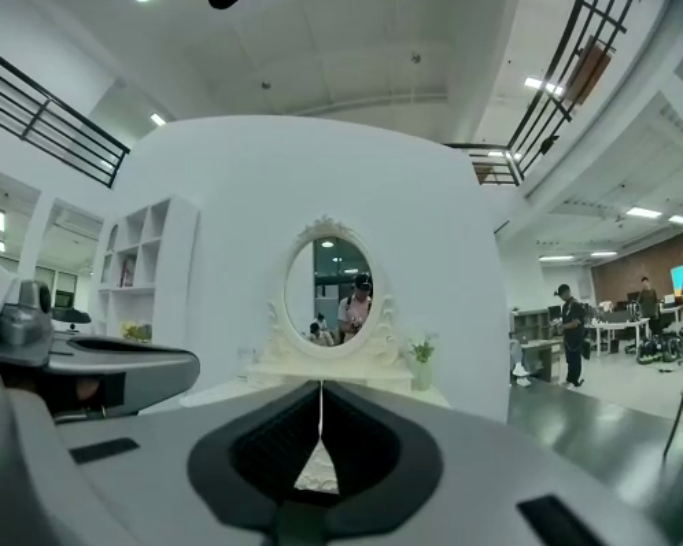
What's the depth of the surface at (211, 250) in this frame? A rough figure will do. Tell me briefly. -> Maybe 1194 mm.
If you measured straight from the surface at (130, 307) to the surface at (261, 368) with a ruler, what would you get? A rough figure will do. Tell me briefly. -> About 1287 mm apart.
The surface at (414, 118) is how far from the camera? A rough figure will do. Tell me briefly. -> 4236 mm from the camera.
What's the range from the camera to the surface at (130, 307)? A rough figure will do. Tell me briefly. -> Roughly 1128 mm.
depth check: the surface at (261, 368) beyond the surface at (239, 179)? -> nope
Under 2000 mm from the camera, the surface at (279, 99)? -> nope
